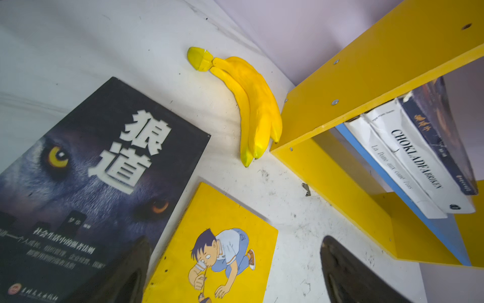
[request] So is the black wolf-eyed book at (x=92, y=178) left of the fingers, or right of them? Reply in plain English.
[reply] Looks like left.
[request] how far ahead along the gripper direction is the black wolf-eyed book at (x=92, y=178)
Reply in plain English.
[reply] 8.2 cm in the pointing direction.
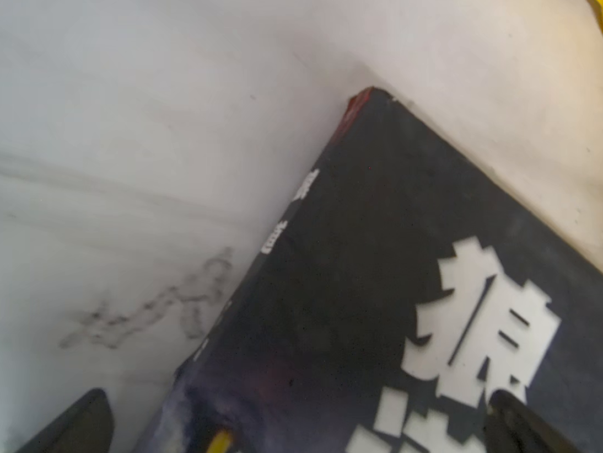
[request] So is the black book at (x=356, y=277) left of the fingers, or right of them? Reply in plain English.
[reply] Looks like right.
[request] how far ahead along the gripper direction is the black book at (x=356, y=277)
Reply in plain English.
[reply] 2.0 cm in the pointing direction.
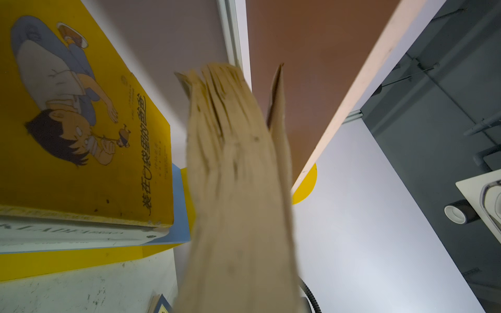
[request] So is the white book at (x=68, y=232) left of the fingers, or right of them? Reply in plain English.
[reply] Looks like left.
[request] how far ahead along the gripper direction is the white book at (x=68, y=232)
Reply in plain English.
[reply] 3.7 cm in the pointing direction.
